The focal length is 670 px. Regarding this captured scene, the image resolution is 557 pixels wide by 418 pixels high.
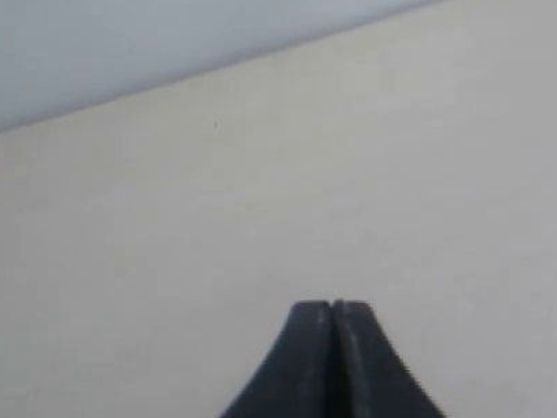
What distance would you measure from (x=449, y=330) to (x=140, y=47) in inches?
15.73

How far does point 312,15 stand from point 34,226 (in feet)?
1.19

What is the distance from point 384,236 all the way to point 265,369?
49.8 cm

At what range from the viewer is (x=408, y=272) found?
557 millimetres

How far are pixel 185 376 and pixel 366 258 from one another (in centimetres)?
17.3

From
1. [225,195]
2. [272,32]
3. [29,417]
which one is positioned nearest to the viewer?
[29,417]

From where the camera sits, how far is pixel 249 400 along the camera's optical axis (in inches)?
3.35

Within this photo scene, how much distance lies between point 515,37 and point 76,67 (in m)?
0.48

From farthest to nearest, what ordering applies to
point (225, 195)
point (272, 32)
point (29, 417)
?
point (272, 32), point (225, 195), point (29, 417)

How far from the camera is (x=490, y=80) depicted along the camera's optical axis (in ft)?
2.31

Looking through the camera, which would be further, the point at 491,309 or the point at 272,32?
the point at 272,32

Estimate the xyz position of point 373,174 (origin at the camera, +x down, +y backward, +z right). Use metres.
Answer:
(-0.032, -0.626, 0.089)

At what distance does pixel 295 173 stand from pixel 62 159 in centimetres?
21.9

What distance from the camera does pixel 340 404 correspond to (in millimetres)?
97

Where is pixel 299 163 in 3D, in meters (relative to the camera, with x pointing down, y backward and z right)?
(-0.043, -0.638, 0.020)

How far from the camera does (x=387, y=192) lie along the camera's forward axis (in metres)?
0.61

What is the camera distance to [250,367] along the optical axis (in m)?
0.51

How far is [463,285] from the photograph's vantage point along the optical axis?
1.797 feet

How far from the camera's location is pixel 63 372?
0.52m

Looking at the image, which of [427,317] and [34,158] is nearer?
[427,317]

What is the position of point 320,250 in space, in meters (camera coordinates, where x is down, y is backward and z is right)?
(0.035, -0.576, 0.036)

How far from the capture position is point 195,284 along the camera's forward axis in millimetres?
560
